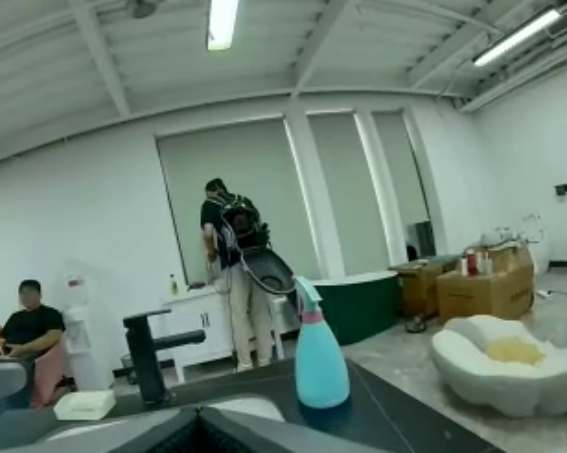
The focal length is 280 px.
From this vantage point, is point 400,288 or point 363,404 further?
point 400,288

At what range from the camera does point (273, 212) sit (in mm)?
3241

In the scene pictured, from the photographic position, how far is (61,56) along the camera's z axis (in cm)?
163.7

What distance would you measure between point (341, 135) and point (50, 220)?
11.754 feet

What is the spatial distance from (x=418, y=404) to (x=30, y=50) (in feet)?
9.212

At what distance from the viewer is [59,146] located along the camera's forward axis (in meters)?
2.391

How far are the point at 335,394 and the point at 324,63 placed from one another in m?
3.533

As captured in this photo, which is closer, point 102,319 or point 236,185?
point 102,319

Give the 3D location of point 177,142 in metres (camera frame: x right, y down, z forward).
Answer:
(-1.138, -0.977, 2.962)

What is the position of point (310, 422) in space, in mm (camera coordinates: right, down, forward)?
(54, 280, 357)

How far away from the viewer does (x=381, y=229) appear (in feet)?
12.057

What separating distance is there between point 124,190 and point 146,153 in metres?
0.475

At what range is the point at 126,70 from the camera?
2.182m

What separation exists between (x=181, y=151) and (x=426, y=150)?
10.650ft

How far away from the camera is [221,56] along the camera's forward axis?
255.7cm

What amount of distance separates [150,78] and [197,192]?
4.212ft

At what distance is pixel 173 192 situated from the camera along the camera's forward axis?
287.3cm

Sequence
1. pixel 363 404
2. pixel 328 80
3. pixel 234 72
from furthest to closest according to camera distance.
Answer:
pixel 328 80 → pixel 234 72 → pixel 363 404

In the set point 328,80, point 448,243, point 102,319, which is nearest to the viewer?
point 102,319

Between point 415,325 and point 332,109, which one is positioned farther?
point 332,109

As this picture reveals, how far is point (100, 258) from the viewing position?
2.404m

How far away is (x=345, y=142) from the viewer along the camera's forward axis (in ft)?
12.017

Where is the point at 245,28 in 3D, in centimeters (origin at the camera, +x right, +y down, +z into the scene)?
(-23.5, -176.7, 228.9)
